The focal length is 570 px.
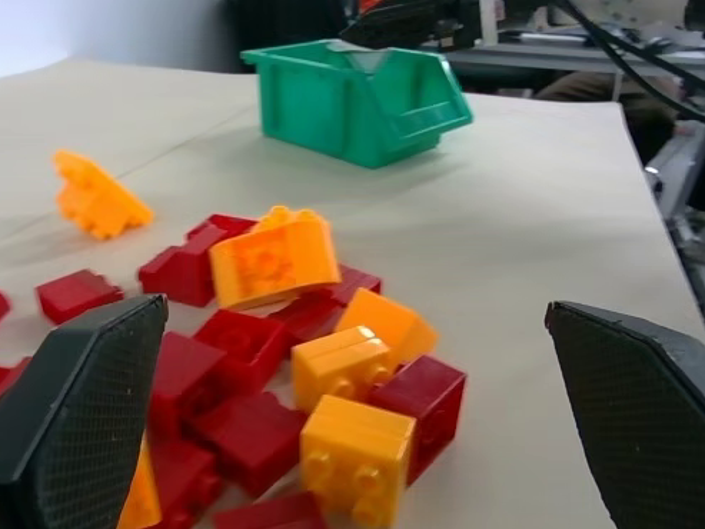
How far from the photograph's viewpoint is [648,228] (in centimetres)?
38.5

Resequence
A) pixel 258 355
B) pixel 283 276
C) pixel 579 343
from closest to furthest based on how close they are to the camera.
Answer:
pixel 579 343, pixel 258 355, pixel 283 276

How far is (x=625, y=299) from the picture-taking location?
0.982ft

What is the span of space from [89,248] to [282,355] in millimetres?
167

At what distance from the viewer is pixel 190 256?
0.860 feet

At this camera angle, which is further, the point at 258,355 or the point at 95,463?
the point at 258,355

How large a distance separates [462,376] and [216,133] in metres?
0.431

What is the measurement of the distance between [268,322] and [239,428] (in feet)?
0.167

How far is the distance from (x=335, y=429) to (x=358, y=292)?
8.1cm

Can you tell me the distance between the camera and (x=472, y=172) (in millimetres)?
469

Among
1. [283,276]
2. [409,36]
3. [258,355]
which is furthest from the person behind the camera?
[409,36]

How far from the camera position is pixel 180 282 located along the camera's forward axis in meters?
0.267

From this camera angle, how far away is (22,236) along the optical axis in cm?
32.9

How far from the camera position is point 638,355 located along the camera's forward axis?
0.078m

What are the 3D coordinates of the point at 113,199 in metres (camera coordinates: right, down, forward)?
(-0.140, -0.038, 0.324)

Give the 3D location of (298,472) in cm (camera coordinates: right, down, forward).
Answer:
(-1.8, 6.8, 18.1)

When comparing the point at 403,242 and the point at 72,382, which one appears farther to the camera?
the point at 403,242

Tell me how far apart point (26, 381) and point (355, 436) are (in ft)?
0.353

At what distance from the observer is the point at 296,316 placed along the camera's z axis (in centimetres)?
23.8

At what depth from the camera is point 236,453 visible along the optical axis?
169 mm

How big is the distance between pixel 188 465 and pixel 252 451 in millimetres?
20

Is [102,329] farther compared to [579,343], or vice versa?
[579,343]

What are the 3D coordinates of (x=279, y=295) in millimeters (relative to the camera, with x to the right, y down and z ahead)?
(-32, 14, 246)
